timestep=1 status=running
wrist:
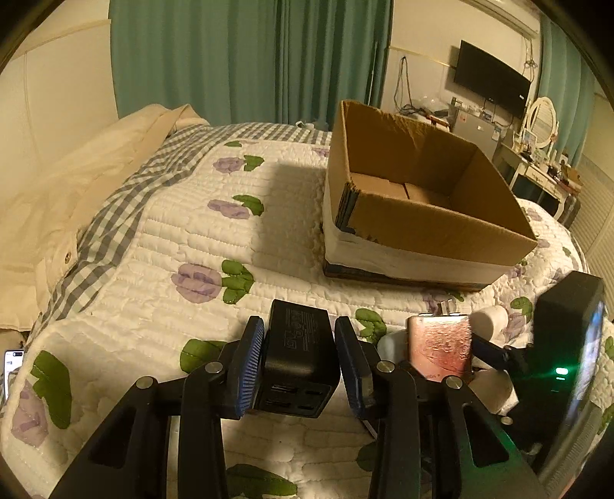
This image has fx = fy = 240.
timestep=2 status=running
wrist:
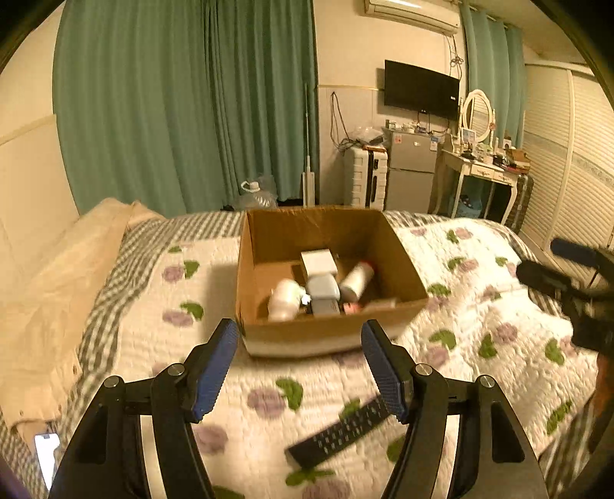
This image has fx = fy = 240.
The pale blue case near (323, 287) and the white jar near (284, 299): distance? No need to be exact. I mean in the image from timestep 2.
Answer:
~0.07 metres
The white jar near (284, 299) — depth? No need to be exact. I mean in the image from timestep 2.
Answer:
~0.31 metres
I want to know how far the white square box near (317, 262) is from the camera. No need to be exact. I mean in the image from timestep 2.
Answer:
~0.38 metres
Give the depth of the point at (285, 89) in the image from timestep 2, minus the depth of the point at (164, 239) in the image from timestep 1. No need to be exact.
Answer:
1.47 metres
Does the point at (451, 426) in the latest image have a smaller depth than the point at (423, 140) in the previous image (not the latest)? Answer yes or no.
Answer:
Yes
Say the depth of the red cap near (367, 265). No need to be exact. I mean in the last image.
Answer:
~0.37 metres
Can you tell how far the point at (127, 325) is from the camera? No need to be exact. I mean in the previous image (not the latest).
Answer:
~0.14 metres
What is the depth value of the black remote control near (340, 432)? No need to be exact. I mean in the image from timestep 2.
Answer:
~0.21 metres
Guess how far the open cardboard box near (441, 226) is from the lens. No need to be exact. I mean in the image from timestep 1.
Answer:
~0.15 metres
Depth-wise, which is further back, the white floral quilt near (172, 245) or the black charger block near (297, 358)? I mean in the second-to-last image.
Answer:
The white floral quilt
